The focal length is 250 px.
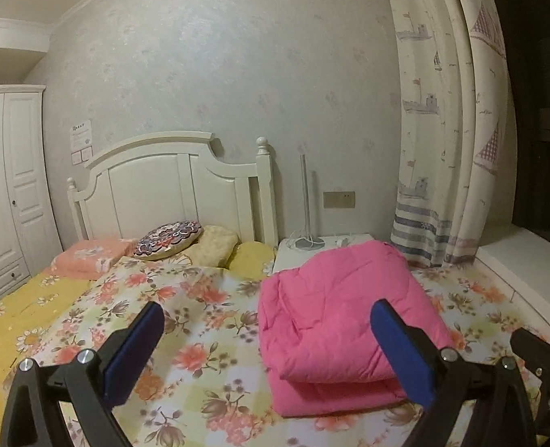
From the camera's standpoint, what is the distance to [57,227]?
5.256 ft

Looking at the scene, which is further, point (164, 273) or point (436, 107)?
point (436, 107)

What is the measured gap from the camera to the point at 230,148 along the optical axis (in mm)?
1298

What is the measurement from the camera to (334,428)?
259mm

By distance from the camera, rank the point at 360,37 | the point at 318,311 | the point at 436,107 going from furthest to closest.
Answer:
the point at 360,37 > the point at 436,107 > the point at 318,311

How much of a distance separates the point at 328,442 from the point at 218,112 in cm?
140.7

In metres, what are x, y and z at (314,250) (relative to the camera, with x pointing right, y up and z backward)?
(0.195, -0.132, -1.208)

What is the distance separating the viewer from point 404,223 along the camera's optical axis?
3.319 ft

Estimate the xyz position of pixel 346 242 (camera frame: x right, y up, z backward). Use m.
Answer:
(0.362, -0.097, -1.230)

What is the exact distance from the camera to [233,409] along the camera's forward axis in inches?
12.04

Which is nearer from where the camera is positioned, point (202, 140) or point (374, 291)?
point (374, 291)

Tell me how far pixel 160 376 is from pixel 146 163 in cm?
127.5

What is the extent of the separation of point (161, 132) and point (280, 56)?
77.2 centimetres

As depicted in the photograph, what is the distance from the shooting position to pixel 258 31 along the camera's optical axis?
3.531 feet

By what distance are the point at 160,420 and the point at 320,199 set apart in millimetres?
1224

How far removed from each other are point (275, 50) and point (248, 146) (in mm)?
568

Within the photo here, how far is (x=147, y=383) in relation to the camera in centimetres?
33.0

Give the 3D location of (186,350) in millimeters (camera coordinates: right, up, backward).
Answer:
(-178, -256, -436)

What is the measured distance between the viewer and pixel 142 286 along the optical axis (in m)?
0.565

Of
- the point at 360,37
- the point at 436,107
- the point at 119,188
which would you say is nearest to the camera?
the point at 436,107

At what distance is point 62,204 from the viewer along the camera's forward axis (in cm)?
153.0

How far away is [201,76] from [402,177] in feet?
3.839

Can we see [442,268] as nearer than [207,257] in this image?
Yes
